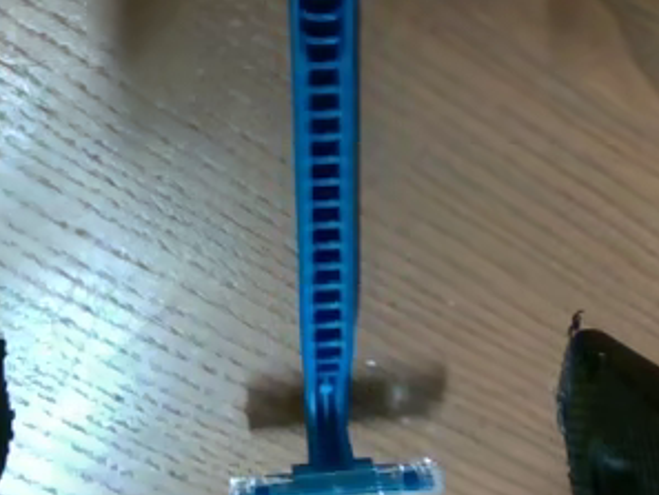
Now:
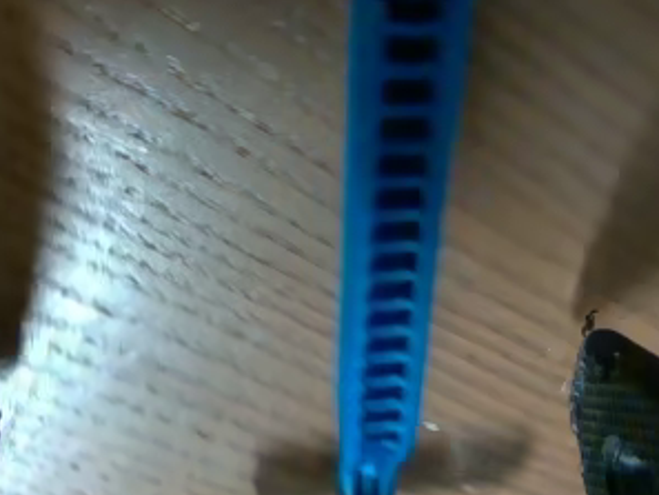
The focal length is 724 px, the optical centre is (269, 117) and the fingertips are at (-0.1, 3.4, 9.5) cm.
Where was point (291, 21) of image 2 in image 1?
[257, 67]
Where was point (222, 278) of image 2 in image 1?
[220, 241]
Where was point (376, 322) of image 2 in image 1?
[318, 279]
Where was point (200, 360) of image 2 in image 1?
[206, 306]
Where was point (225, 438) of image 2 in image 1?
[224, 372]
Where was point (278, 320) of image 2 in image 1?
[258, 274]
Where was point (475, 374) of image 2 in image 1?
[397, 317]
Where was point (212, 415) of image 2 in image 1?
[214, 352]
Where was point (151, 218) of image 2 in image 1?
[173, 196]
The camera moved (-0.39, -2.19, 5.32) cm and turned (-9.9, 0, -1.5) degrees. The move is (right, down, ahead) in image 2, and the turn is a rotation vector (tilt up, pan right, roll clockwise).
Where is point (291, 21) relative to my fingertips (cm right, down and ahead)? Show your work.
Match in image 1: (257, 67)
Lens distortion: small
Corrected for the turn = (257, 67) rotated by (9.9, 0, 1.5) degrees = (260, -62)
Disparity in y = -62 − 21 = -83 px
Pixels from centre = -62 − 117 = -179 px
Depth = (focal length × move down − pixels from centre × move ahead) / disparity = (724 × (-2.19) − (-179) × 5.32) / (-83) = (-1585.56 − (-952.28)) / (-83) = -633.28 / (-83) = 7.6 cm
Right of the camera = (x − centre x) × depth / focal length = (291 − 269) × 7.6 / 724 = 0.2 cm
Down from the camera = (y − centre y) × depth / focal length = (21 − 117) × 7.6 / 724 = -1.0 cm
From the fingertips = (right, down, depth) − fingertips = (0.2, -1.0, 7.6) − (-0.1, 3.4, 9.5) = (0.3, -4.4, -1.9) cm
Between the fingers? no
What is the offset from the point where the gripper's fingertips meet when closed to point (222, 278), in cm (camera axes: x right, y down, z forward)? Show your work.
Match in image 1: (220, 241)
Lens distortion: small
Corrected for the turn = (220, 241) rotated by (9.9, 0, 1.5) degrees = (219, 113)
Disparity in y = 113 − 278 = -165 px
Pixels from centre = 113 − 117 = -4 px
Depth = (focal length × move down − pixels from centre × move ahead) / disparity = (724 × (-2.19) − (-4) × 5.32) / (-165) = (-1585.56 − (-21.28)) / (-165) = -1564.28 / (-165) = 9.5 cm
Right of the camera = (x − centre x) × depth / focal length = (222 − 269) × 9.5 / 724 = -0.6 cm
Down from the camera = (y − centre y) × depth / focal length = (278 − 117) × 9.5 / 724 = 2.1 cm
From the fingertips = (right, down, depth) − fingertips = (-0.6, 2.1, 9.5) − (-0.1, 3.4, 9.5) = (-0.5, -1.3, 0.0) cm
Between the fingers? maybe
